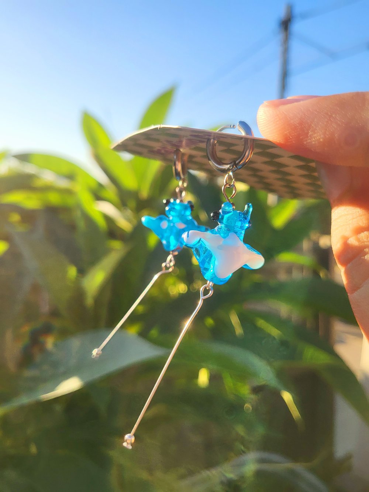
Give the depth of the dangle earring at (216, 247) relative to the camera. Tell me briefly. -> The dangle earring at (216, 247) has a depth from the camera of 12.6 cm.
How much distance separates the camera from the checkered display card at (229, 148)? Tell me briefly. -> The z-distance from the camera to the checkered display card at (229, 148) is 12.9 cm.
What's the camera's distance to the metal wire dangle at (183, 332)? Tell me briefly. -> The metal wire dangle at (183, 332) is at a depth of 12.1 cm.
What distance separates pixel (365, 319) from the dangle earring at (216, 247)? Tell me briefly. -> Pixel (365, 319) and the dangle earring at (216, 247) sit about 4.4 cm from each other.
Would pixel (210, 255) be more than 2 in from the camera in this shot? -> Yes.
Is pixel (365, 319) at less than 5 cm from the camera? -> No.
